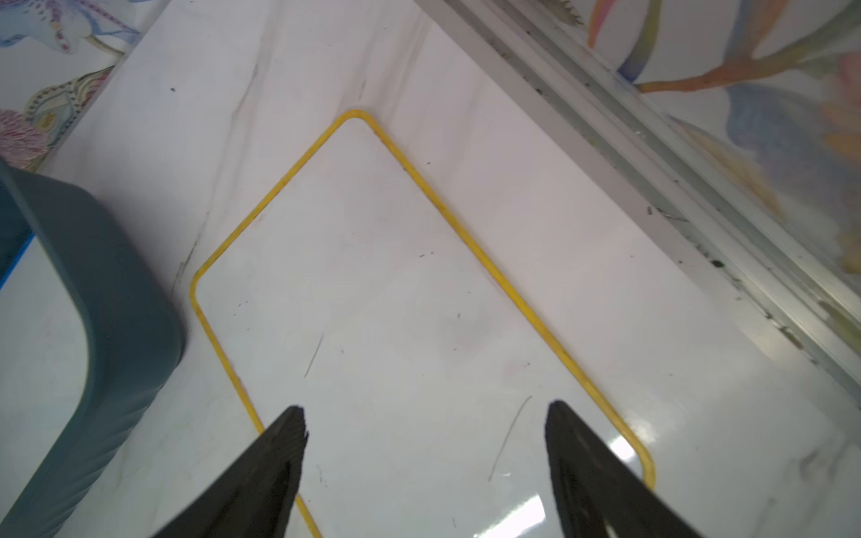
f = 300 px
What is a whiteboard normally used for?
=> Writing and drawing with markers
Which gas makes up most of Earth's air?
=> Nitrogen
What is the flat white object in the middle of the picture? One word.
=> Whiteboard
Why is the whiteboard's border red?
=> The border isn't red; it's yellow.
Is the yellow-framed whiteboard at (396, 302) further left than the gripper is?
=> yes
